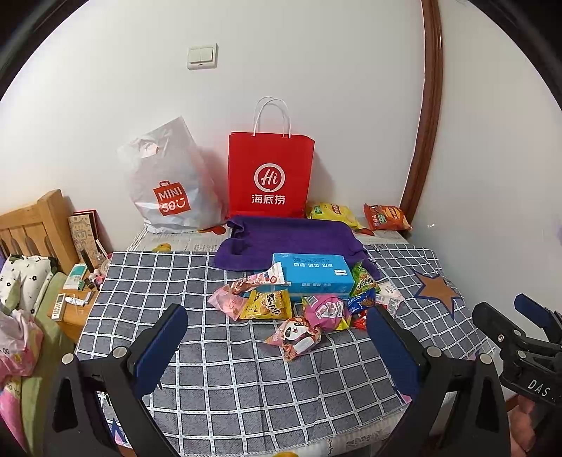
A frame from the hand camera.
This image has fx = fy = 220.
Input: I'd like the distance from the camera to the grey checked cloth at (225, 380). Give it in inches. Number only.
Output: 10.2
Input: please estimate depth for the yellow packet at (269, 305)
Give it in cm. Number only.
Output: 34.3
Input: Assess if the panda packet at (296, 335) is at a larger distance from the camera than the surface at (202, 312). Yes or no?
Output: No.
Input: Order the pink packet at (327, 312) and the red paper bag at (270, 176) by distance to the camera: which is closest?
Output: pink packet
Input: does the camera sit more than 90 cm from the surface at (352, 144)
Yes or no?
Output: No.
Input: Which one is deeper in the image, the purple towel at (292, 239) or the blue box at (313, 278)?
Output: purple towel
